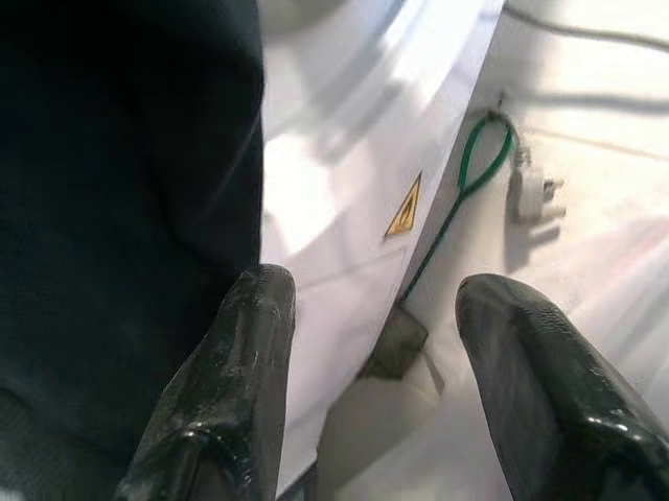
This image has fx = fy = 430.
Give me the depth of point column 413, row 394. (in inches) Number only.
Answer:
18.0
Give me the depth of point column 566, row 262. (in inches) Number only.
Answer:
13.0
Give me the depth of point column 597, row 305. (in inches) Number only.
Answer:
12.2
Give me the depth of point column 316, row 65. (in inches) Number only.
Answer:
7.3
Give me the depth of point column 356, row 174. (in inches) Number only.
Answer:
8.1
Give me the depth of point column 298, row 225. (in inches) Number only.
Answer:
7.3
